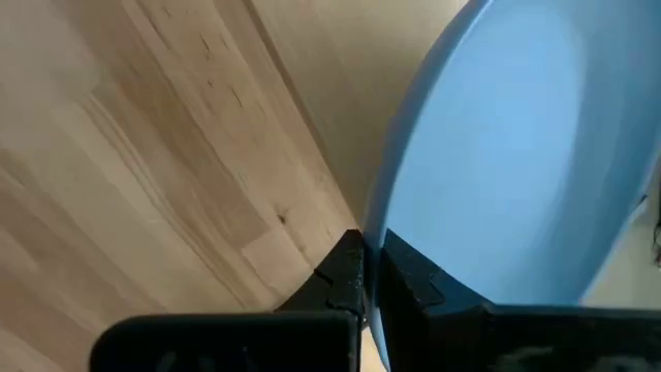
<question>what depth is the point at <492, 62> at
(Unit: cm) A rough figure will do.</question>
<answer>About 12 cm.</answer>
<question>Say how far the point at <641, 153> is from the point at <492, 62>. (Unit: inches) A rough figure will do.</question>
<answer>5 in or so.</answer>
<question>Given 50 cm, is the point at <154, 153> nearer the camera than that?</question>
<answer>yes</answer>
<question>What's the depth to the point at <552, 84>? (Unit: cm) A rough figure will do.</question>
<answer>I'd say 14 cm.</answer>
